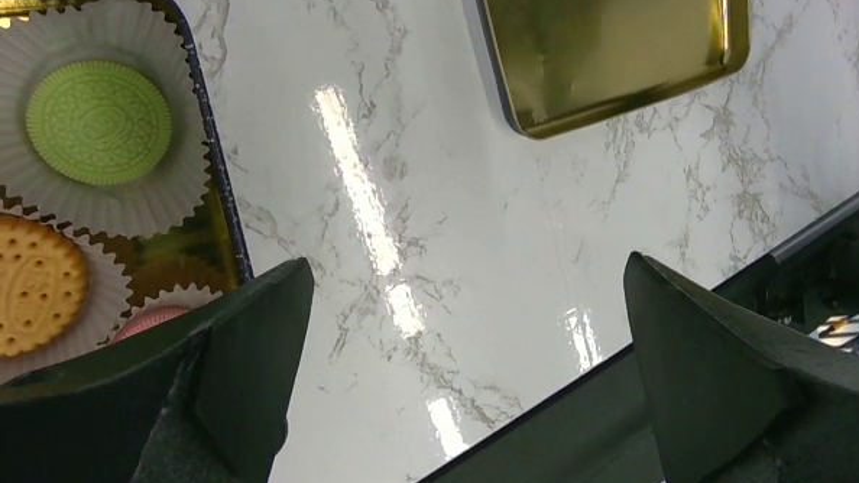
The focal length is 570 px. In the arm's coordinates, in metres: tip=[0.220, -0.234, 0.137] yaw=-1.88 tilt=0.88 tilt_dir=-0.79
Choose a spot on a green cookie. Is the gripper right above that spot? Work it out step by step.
Green cookie: at (97, 120)
Going straight down, the gripper lands at: (334, 211)
Offset right in the picture ≈ -0.089 m
Offset up in the picture ≈ 0.041 m
Picture right, in the arm's axes = (cos(yaw), sin(yaw)) = (cos(-1.88), sin(-1.88)) = (-0.304, -0.953)
Picture up, in the arm's axes = (-sin(yaw), cos(yaw)) = (0.953, -0.304)
Move = offset right × picture right + offset up × picture up = -0.089 × (-0.304, -0.953) + 0.041 × (0.953, -0.304) = (0.066, 0.072) m
Target = tip + move = (0.220, -0.234) + (0.066, 0.072) = (0.286, -0.162) m
Length of the move = √(0.066² + 0.072²) = 0.098 m
Lined up (within 0.02 m)? 0.098 ≥ 0.02, so no
